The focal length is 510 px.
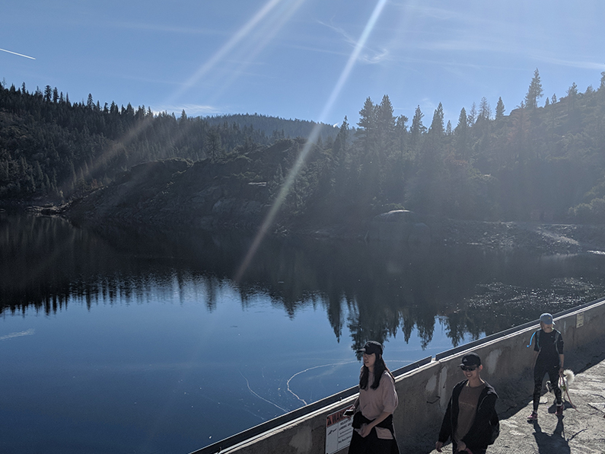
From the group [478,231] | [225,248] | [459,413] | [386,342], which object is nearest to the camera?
[459,413]

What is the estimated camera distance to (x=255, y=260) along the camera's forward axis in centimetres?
5357

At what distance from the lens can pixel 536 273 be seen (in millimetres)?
47428

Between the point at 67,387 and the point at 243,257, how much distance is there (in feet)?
130

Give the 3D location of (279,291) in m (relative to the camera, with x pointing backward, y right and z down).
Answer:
(-35.76, -1.64, 4.57)

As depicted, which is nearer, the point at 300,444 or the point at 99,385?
the point at 300,444

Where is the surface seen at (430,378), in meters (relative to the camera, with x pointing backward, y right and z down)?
(-8.61, 2.14, 2.55)

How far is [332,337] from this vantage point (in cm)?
2361

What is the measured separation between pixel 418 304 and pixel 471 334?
7.31 m

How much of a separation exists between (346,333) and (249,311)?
7.01m

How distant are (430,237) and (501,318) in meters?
50.9

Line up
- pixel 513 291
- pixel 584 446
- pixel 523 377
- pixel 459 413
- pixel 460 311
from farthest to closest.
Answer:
pixel 513 291
pixel 460 311
pixel 523 377
pixel 584 446
pixel 459 413

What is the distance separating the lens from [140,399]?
15.3m

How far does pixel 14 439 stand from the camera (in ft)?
40.3

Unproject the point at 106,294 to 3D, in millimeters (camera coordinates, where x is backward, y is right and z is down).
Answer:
(-32205, -12632, 4364)

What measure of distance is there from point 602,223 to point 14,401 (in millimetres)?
83848

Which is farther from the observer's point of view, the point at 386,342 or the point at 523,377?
the point at 386,342

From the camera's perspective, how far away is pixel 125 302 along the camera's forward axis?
29987mm

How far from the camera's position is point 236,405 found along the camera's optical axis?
49.6 feet

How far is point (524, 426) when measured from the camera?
29.3 ft

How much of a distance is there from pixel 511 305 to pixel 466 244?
43432 mm

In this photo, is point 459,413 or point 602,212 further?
point 602,212

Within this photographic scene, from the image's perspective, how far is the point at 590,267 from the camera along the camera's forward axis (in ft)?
171
